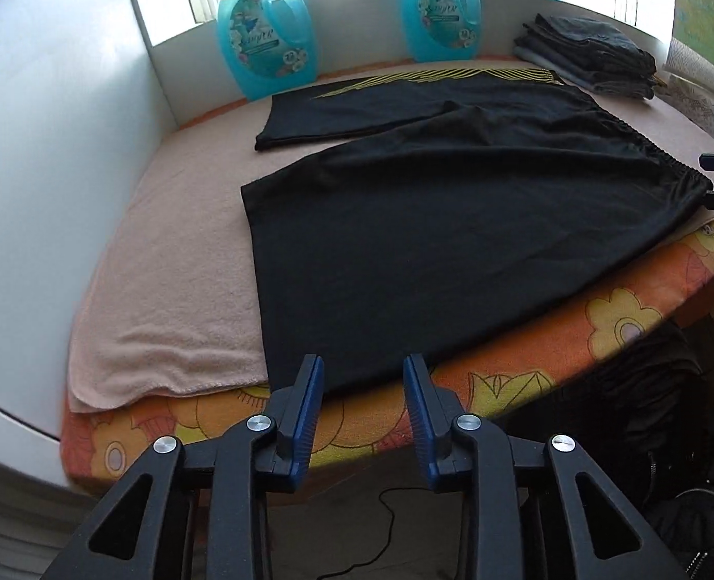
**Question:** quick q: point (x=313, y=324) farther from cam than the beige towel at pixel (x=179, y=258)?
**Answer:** no

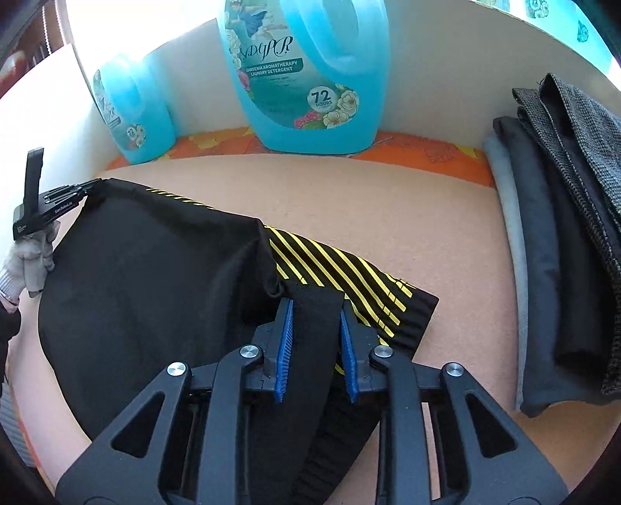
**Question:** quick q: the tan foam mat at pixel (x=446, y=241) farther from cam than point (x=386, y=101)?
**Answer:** no

